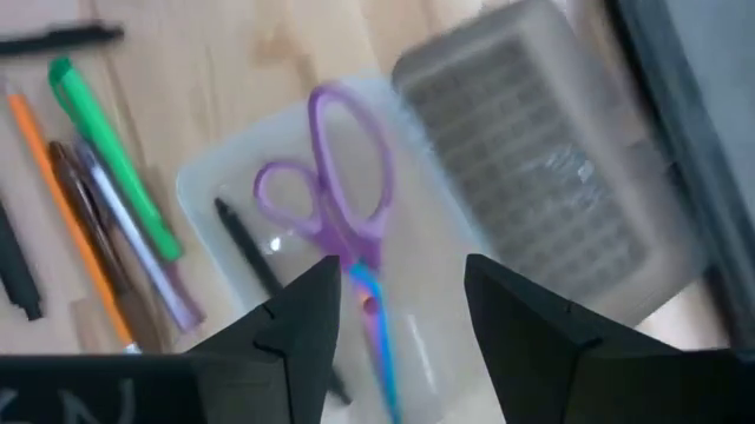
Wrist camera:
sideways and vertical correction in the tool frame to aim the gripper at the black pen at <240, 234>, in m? Left by 0.090 meters and down by 0.035 meters
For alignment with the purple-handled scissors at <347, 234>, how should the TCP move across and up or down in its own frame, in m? Left by 0.028 meters and down by 0.039 meters
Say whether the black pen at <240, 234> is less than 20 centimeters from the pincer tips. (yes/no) Yes
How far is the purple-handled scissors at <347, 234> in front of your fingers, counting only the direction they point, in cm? 11.7 centimeters
